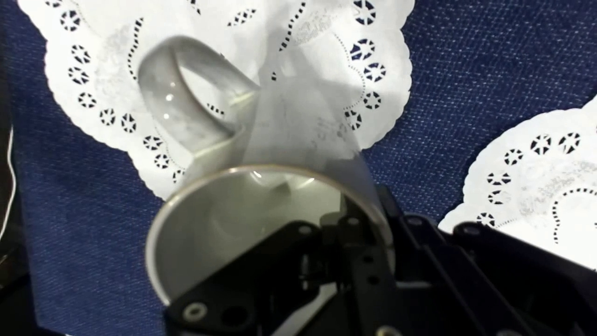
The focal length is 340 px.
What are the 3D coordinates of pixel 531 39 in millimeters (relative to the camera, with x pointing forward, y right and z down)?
(185, 124, -70)

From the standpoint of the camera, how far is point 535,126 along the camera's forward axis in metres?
0.204

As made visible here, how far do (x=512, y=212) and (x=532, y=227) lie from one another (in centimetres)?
1.9

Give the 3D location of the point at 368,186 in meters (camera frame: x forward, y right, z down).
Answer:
(0.133, 0.026, 0.007)

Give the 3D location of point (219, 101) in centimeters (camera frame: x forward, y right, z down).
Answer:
(21.5, -5.2, -4.3)

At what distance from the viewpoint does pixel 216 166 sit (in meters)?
0.108

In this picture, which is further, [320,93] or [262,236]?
[320,93]

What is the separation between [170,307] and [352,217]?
7.0 centimetres

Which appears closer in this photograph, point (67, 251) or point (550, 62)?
point (550, 62)

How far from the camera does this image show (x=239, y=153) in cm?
11.2

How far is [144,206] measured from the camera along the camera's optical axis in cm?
27.2

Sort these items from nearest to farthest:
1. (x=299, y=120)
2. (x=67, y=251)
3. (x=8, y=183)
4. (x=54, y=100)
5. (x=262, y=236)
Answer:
(x=299, y=120)
(x=262, y=236)
(x=54, y=100)
(x=8, y=183)
(x=67, y=251)

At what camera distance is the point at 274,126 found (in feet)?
0.431

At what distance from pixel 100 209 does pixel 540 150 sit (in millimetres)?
321

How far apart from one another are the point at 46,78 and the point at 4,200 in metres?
0.130

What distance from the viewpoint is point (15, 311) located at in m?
0.504

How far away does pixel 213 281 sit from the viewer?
0.309 ft

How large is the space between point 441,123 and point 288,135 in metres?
0.128

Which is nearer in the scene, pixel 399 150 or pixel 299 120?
pixel 299 120

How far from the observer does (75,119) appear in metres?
0.242

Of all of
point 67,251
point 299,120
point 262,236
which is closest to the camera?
point 299,120

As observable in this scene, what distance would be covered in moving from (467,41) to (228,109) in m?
0.145

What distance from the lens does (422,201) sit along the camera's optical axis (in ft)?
0.783
